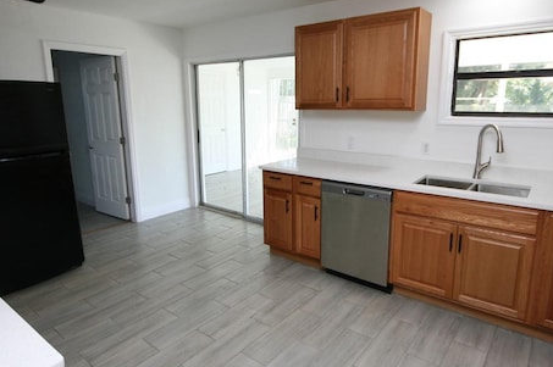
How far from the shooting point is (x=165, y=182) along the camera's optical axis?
191 inches

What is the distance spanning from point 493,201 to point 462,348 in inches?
36.9

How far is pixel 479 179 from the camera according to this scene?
2.68 metres

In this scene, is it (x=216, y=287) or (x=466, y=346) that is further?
(x=216, y=287)

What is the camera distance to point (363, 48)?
9.43ft

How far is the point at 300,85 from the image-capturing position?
3.34m

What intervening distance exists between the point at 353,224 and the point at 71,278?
8.21 feet

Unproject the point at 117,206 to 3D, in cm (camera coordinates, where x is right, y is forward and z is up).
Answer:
(-210, 475, -30)

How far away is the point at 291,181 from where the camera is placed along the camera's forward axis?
321cm

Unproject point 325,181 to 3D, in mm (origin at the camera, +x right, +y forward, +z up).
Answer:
(413, 2975, 24)

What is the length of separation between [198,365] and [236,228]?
226cm

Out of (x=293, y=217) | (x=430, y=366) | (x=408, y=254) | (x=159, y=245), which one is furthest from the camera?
(x=159, y=245)

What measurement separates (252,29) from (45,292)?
10.7ft

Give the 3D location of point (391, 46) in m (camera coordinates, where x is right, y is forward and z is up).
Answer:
(0.91, 2.74, 1.08)

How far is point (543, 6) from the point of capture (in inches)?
93.3

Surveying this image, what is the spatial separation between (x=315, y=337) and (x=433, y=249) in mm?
1038

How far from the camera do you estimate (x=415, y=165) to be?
307cm

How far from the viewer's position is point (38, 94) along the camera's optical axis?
2.87 metres

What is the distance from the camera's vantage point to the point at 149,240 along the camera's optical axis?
158 inches

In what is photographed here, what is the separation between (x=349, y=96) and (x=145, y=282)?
7.84 ft

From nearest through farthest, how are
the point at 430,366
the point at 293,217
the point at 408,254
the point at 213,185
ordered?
the point at 430,366 → the point at 408,254 → the point at 293,217 → the point at 213,185

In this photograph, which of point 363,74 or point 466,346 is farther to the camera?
point 363,74

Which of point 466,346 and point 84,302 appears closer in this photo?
point 466,346
